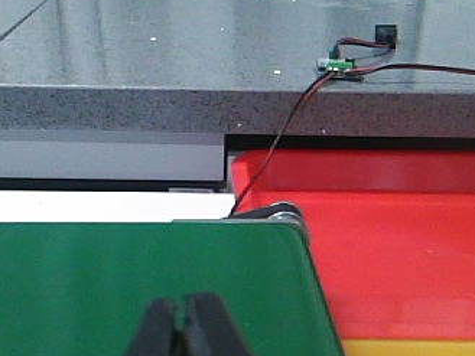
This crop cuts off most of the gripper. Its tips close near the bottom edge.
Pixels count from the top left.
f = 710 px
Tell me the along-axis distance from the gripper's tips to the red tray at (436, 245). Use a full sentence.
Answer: Depth-wise, along the approach, the red tray at (436, 245) lies in front of the fingers by 14.5 inches.
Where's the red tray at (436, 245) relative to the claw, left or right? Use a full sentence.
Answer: Horizontally, the red tray at (436, 245) is offset from the gripper to the right.
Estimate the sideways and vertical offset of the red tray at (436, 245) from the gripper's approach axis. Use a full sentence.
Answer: To line the gripper up with the red tray at (436, 245) in its own frame, it should move 7.1 inches right and 6.8 inches down.
